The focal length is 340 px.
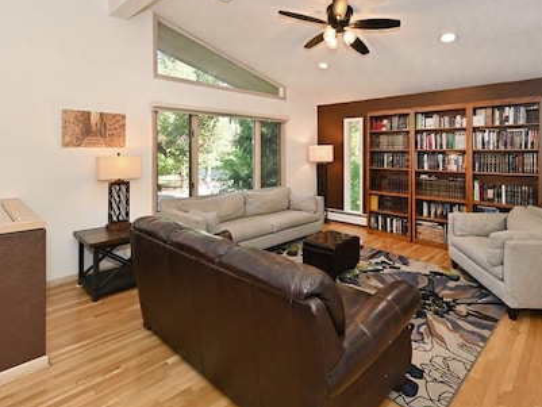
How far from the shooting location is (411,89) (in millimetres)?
4996

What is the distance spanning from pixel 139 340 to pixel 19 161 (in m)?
2.20

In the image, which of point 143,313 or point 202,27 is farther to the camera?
point 202,27

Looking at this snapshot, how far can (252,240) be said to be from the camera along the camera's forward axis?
4.32 m

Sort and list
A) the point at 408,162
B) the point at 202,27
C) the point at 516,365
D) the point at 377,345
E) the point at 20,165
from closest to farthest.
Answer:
the point at 377,345, the point at 516,365, the point at 20,165, the point at 202,27, the point at 408,162

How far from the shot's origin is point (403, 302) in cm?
170

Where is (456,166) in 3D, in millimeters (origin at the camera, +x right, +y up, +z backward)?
(2679, 529, -4746)

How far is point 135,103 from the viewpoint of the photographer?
4167 mm

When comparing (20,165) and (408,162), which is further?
(408,162)

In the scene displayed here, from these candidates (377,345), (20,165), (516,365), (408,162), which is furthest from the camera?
(408,162)

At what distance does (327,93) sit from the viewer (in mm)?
5914

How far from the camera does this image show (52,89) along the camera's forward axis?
3.58 metres

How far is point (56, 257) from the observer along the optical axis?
3.76 m

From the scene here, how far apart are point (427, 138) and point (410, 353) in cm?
389

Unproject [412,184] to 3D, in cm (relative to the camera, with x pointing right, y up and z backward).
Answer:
(222, 30, -516)

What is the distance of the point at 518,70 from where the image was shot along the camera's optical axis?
3.93 meters

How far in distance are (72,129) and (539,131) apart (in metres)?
5.41

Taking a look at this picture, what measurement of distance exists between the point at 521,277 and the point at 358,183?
3.73 meters

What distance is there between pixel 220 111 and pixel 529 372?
175 inches

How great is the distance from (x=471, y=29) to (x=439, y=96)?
159 centimetres

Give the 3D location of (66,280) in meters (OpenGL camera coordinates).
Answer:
(-2.16, -0.82, -3.82)

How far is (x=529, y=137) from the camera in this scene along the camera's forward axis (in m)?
4.12

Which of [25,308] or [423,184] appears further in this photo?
[423,184]
